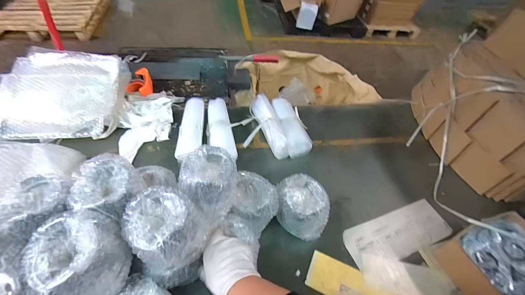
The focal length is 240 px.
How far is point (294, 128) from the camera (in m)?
0.780
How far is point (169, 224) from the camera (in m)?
0.360
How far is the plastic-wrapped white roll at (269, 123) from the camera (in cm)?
78.9
